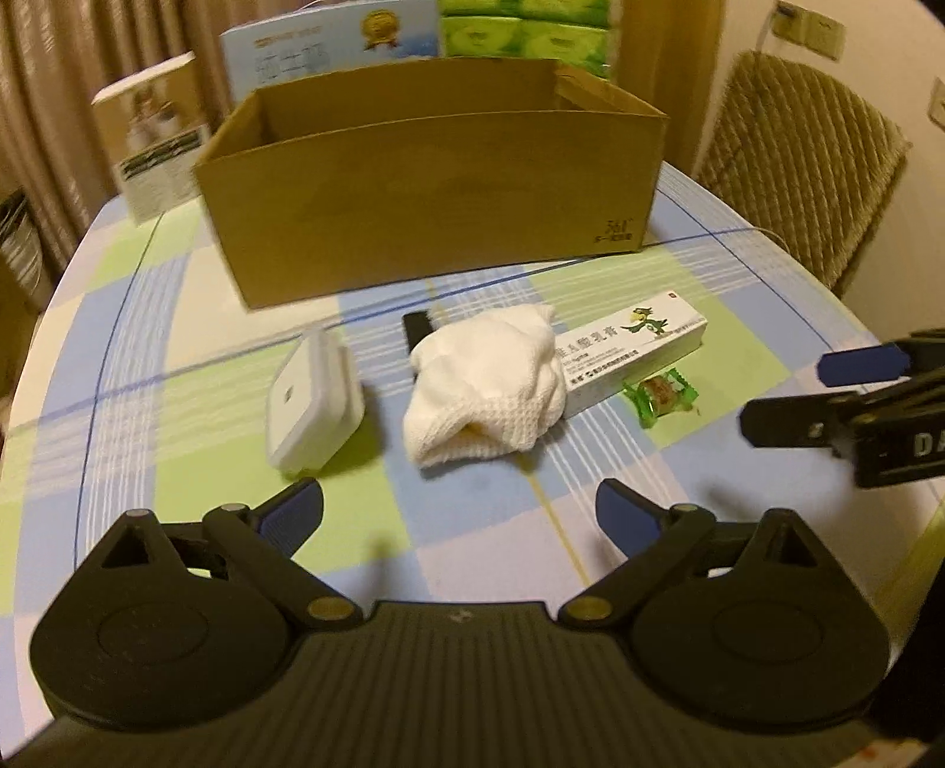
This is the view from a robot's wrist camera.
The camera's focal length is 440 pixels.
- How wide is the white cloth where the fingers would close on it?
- Approximately 7.8 centimeters.
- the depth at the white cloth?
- Approximately 21.1 centimeters.
